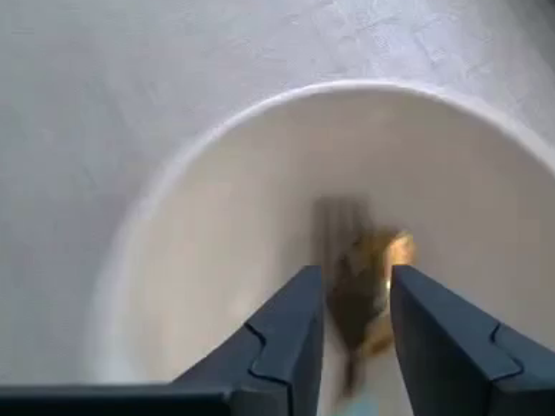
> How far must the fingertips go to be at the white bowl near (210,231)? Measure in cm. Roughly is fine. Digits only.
6
